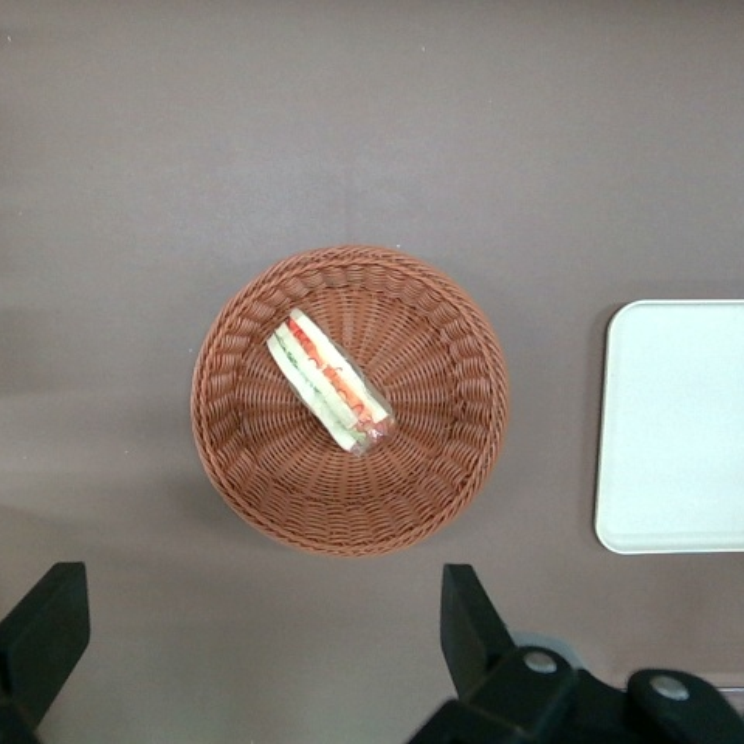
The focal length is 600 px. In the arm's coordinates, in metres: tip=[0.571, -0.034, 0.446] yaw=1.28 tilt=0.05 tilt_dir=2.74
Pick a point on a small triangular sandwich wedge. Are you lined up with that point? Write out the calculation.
Small triangular sandwich wedge: pixel (329, 380)
Where the gripper would land: (296, 385)
Error right in the image ≈ 0.030 m
Error up in the image ≈ 0.007 m
Image right, in the arm's axes = (cos(yaw), sin(yaw)) = (cos(1.28), sin(1.28)) = (0.287, 0.958)
Image up, in the arm's axes = (-sin(yaw), cos(yaw)) = (-0.958, 0.287)
Move = error right * image right + error up * image up = 0.030 * (0.287, 0.958) + 0.007 * (-0.958, 0.287) = (0.002, 0.031) m
Target = tip + move = (0.571, -0.034) + (0.002, 0.031) = (0.573, -0.003) m
Length of the move = sqrt(0.002^2 + 0.031^2) = 0.031 m
Lined up (within 0.02 m)? 0.031 >= 0.02, so no
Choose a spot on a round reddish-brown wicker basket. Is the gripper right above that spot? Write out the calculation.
Round reddish-brown wicker basket: pixel (234, 451)
Where the gripper would land: (296, 385)
Error right in the image ≈ -0.061 m
Error up in the image ≈ -0.067 m
Image right, in the arm's axes = (cos(yaw), sin(yaw)) = (cos(1.28), sin(1.28)) = (0.287, 0.958)
Image up, in the arm's axes = (-sin(yaw), cos(yaw)) = (-0.958, 0.287)
Move = error right * image right + error up * image up = -0.061 * (0.287, 0.958) + (-0.067) * (-0.958, 0.287) = (0.047, -0.078) m
Target = tip + move = (0.571, -0.034) + (0.047, -0.078) = (0.618, -0.112) m
Length of the move = sqrt(0.047^2 + (-0.078)^2) = 0.091 m
Lined up (within 0.02 m)? 0.091 >= 0.02, so no
